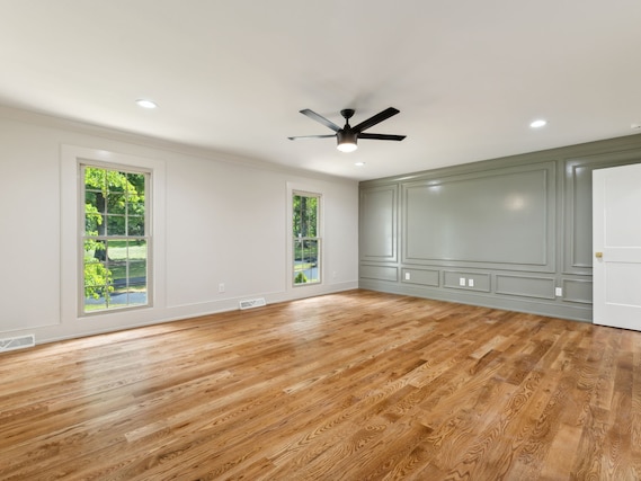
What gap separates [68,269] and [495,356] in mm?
4631

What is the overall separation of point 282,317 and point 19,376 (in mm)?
2754

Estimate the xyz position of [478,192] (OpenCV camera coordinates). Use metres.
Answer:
(2.68, -0.82, 5.40)

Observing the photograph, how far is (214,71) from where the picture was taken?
2.53m

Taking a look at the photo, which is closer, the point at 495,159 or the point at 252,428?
the point at 252,428

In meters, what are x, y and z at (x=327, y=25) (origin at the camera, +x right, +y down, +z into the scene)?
(0.04, -1.32, 1.96)

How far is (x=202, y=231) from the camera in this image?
4.75 meters

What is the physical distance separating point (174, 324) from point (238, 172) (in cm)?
245

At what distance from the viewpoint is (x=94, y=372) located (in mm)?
2748

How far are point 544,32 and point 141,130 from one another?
404 centimetres

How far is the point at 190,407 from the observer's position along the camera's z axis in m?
2.17

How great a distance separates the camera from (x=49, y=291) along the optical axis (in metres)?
3.54

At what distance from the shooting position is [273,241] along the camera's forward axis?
5.64 metres

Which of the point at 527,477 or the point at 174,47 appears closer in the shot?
the point at 527,477

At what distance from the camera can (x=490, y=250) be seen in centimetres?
526

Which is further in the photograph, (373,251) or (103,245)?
(373,251)

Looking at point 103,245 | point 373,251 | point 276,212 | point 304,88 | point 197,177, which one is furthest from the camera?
point 373,251

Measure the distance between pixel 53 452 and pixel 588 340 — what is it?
15.6ft

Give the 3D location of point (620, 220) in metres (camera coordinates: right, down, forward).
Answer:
(3.72, -0.25, 3.93)

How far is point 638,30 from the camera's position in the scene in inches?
77.6

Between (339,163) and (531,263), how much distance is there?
339 cm

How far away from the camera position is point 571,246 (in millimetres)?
4467

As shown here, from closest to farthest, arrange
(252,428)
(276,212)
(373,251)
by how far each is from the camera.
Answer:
1. (252,428)
2. (276,212)
3. (373,251)
